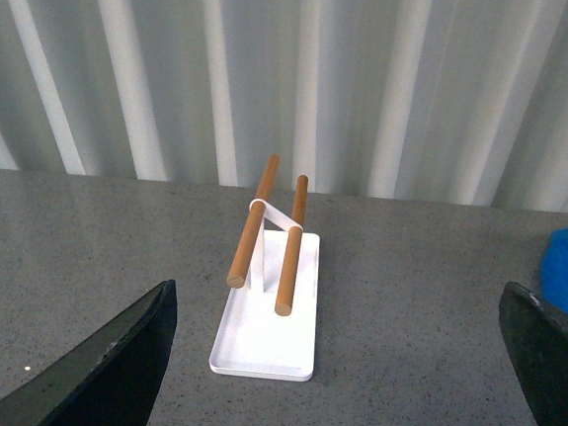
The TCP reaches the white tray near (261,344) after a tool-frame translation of 49 millimetres left, 263 millimetres down and 219 millimetres forward.
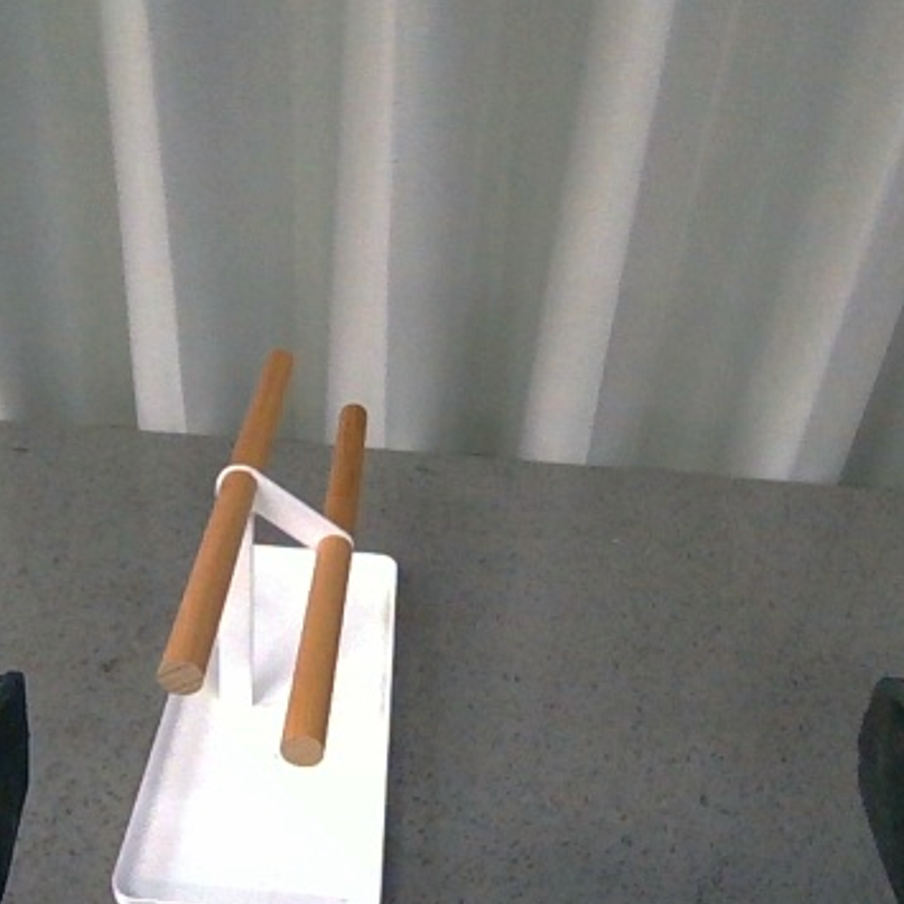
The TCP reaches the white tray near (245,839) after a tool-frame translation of 49 millimetres left, 263 millimetres down and 219 millimetres forward.
